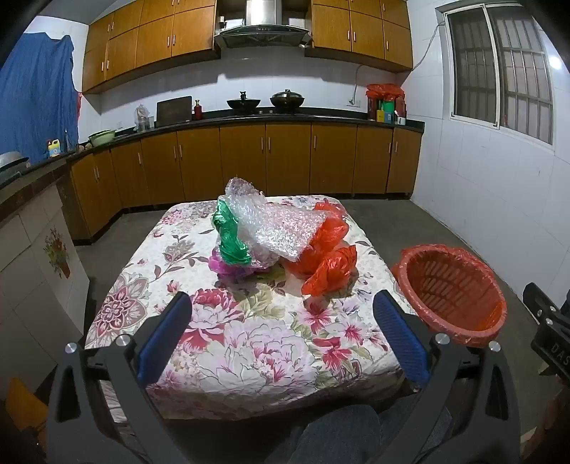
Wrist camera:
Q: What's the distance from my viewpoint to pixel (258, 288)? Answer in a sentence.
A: The estimated depth of pixel (258, 288) from the camera is 36.6 cm.
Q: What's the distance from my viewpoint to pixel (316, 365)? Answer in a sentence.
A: The estimated depth of pixel (316, 365) from the camera is 23.9 cm.
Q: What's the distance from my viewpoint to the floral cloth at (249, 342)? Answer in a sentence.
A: The estimated depth of the floral cloth at (249, 342) from the camera is 27.0 cm.
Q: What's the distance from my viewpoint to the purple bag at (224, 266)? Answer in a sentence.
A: The estimated depth of the purple bag at (224, 266) from the camera is 34.6 cm.
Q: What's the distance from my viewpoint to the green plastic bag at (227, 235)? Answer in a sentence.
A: The estimated depth of the green plastic bag at (227, 235) from the camera is 35.2 cm.
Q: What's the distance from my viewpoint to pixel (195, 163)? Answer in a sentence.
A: The estimated depth of pixel (195, 163) from the camera is 172.1 cm.
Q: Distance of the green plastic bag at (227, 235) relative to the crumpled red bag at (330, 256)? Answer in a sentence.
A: The vector from the crumpled red bag at (330, 256) to the green plastic bag at (227, 235) has a length of 17.3 cm.
